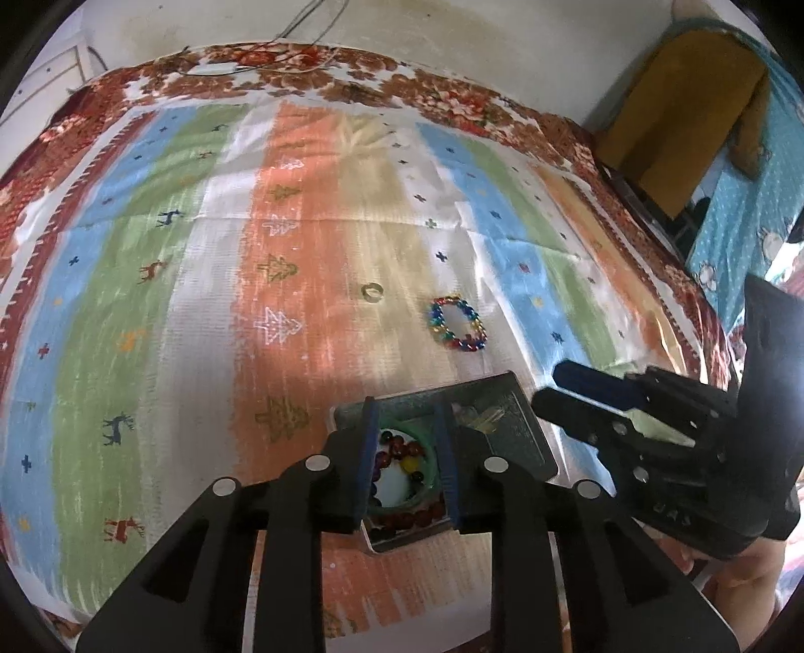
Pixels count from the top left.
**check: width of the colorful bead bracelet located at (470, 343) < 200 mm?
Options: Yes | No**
Yes

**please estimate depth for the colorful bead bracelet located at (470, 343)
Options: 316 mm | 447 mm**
316 mm

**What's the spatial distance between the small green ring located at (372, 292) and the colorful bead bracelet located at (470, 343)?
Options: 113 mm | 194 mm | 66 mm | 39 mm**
113 mm

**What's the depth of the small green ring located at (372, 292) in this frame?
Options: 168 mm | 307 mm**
307 mm

